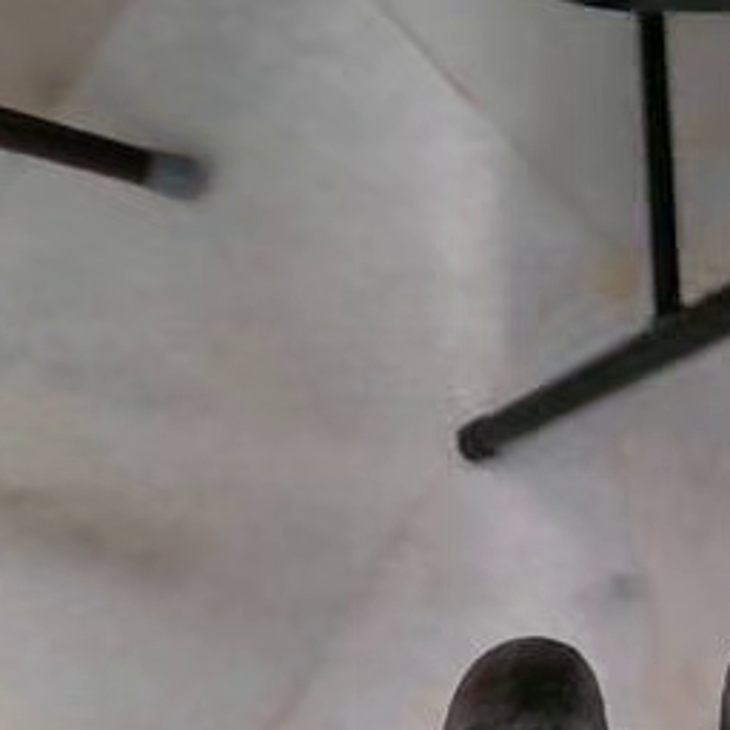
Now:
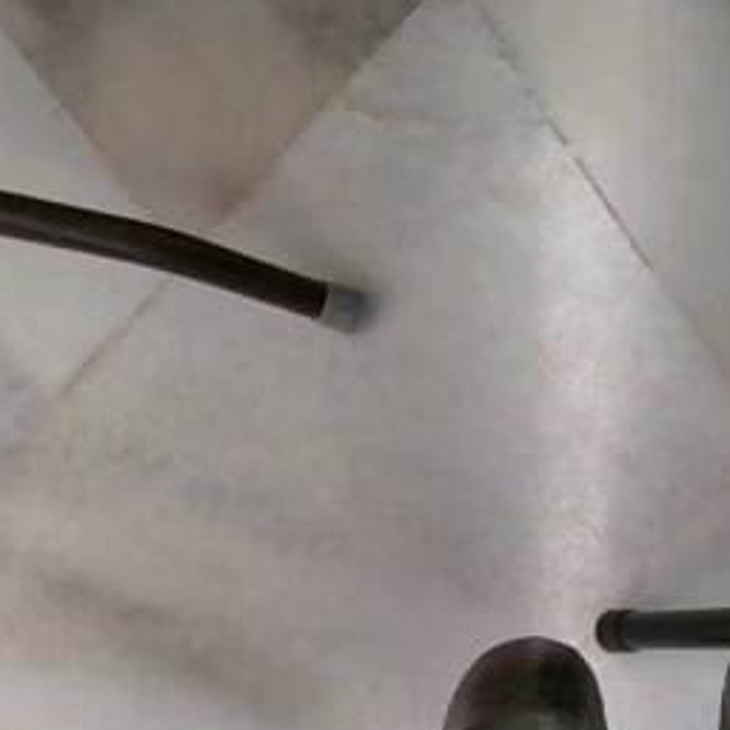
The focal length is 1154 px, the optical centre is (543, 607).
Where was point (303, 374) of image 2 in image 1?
[147, 247]
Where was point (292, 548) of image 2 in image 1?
[157, 412]
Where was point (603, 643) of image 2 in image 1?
[466, 452]
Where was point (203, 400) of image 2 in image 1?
[54, 285]
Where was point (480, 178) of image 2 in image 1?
[291, 37]
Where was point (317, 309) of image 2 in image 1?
[143, 171]
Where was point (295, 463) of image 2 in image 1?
[149, 331]
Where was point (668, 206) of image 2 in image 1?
[474, 37]
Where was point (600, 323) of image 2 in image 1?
[424, 156]
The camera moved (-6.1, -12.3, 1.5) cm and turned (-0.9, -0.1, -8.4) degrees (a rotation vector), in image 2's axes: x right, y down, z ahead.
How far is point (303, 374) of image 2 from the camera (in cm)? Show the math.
In image 1: (147, 247)
Lens distortion: small
With the camera's turn undone = (147, 247) rotated by (0.9, 0.1, 8.4) degrees = (206, 173)
Shift in y = 173 - 374 = -201 px
Pixels from centre = 173 - 607 = -434 px
Depth = (focal length * move down - pixels from centre * move ahead) / shift = (1154 * (-12.3) - (-434) * 1.5) / (-201) = (-14194.2 - (-651)) / (-201) = -13543.2 / (-201) = 67.4 cm
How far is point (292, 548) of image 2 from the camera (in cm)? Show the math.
In image 1: (157, 412)
Lens distortion: small
With the camera's turn undone = (157, 412) rotated by (0.9, 0.1, 8.4) degrees = (192, 339)
Shift in y = 339 - 548 = -209 px
Pixels from centre = 339 - 607 = -268 px
Depth = (focal length * move down - pixels from centre * move ahead) / shift = (1154 * (-12.3) - (-268) * 1.5) / (-209) = (-14194.2 - (-402)) / (-209) = -13792.2 / (-209) = 66.0 cm
